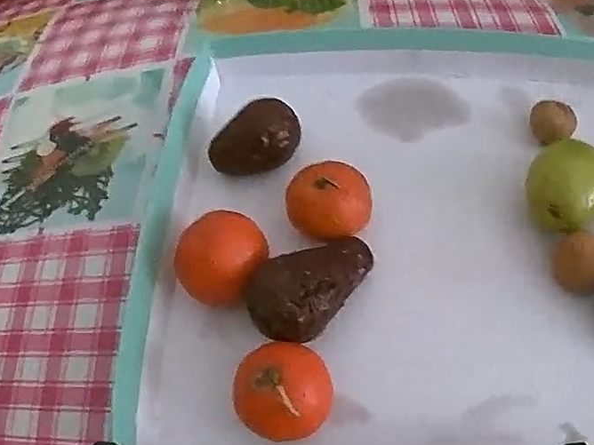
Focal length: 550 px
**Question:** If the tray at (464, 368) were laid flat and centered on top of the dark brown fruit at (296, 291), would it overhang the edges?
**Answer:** yes

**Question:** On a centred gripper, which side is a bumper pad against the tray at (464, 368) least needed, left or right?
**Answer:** left

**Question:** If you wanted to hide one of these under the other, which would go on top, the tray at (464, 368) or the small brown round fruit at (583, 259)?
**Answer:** the tray

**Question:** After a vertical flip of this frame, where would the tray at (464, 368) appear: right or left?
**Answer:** right

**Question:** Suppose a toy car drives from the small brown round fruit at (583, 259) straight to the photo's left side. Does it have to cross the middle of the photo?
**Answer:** yes

